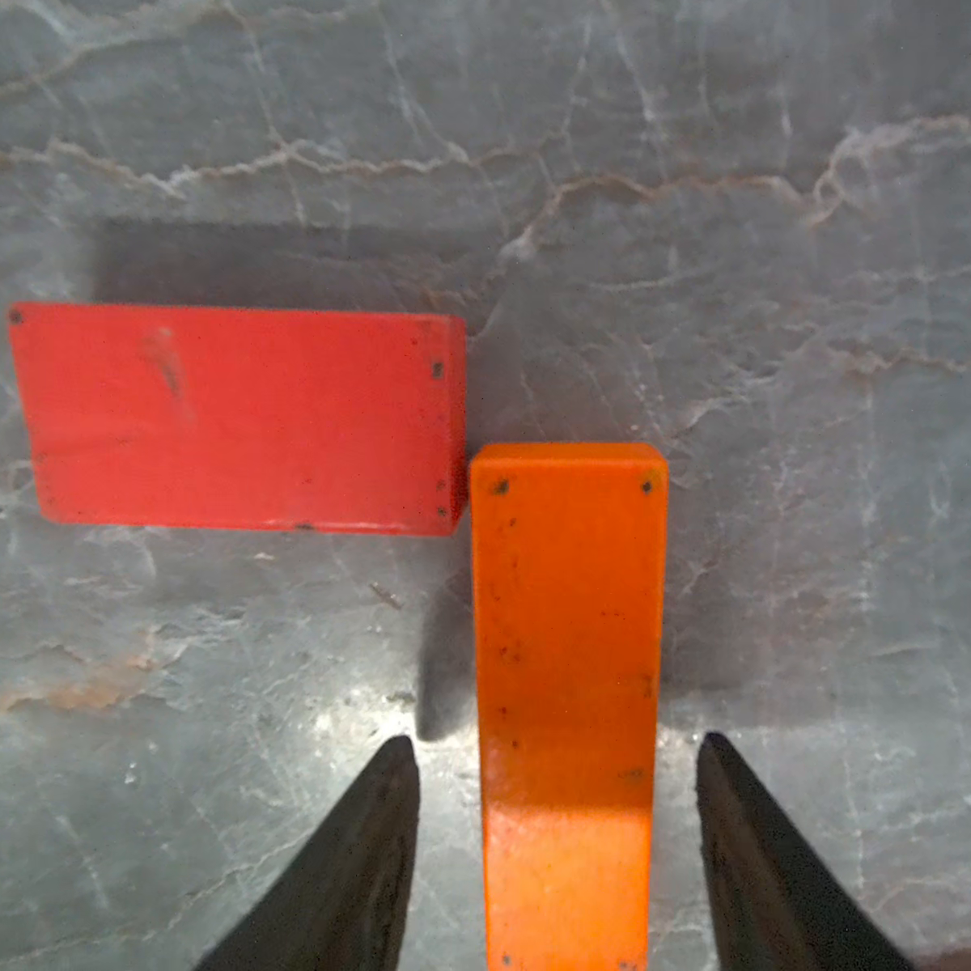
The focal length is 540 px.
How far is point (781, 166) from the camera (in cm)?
8.4
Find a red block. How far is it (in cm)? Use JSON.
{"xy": [202, 416], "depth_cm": 7.8}
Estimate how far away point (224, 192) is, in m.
0.08
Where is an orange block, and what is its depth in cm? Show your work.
Pixel: (569, 783)
Edges: (479, 707), (656, 707)
Span in the image = 656 − 479 = 177 px
True span ≈ 2.5 cm
Distance = focal length × true span / span in the image = 540 × 2.5 / 177 = 7.6 cm
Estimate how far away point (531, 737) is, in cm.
7.9
